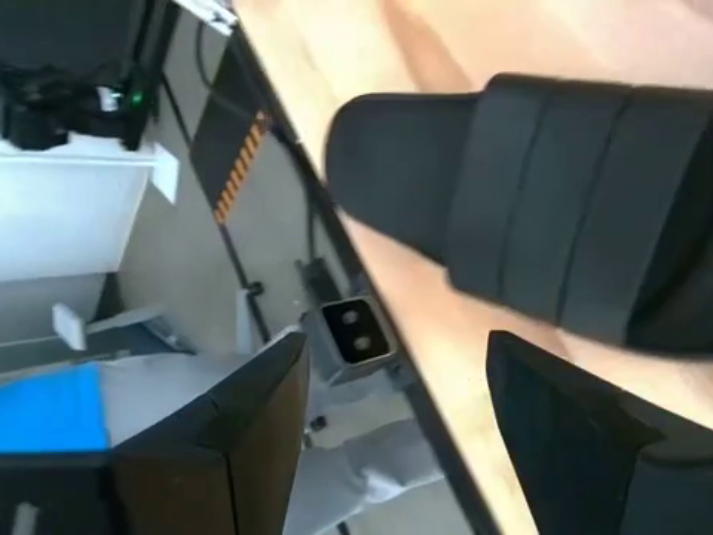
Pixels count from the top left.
Operator: Give me the depth of the surface at 284,379.
Robot: roughly 8.1 cm
Operator: The surface at 290,311 closer than the surface at 98,220? Answer yes or no.
Robot: yes
Operator: Which sits further from the lens, the surface at 46,309 or the surface at 588,244?
Robot: the surface at 46,309
Operator: How far from the surface at 290,311 is the surface at 98,220?
Robot: roughly 168.9 cm
